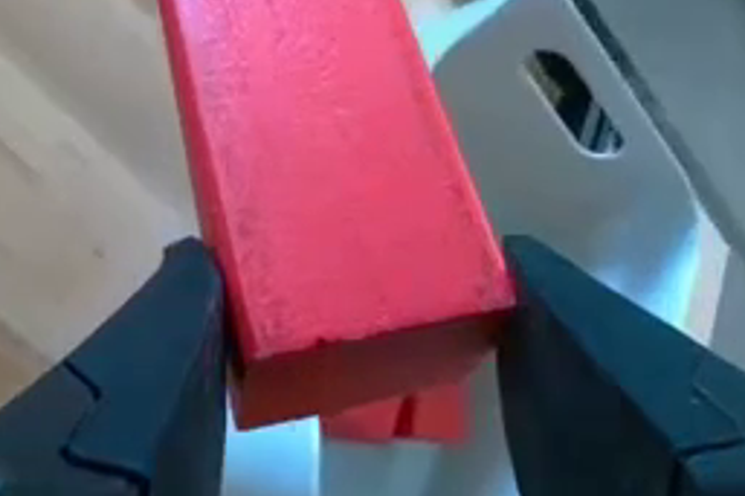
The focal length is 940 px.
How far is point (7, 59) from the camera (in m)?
0.265
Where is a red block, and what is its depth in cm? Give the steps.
Position in the image: (343, 218)
Endpoints: (193, 175), (447, 127)
Apparent size = √((447 - 193)² + (175 - 127)²) = 258 px
Actual size ≈ 2.9 cm
Distance = focal length × actual size / apparent size = 940 × 2.9 / 258 = 10.6 cm
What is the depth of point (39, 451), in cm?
6.1
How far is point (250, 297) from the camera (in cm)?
9.6
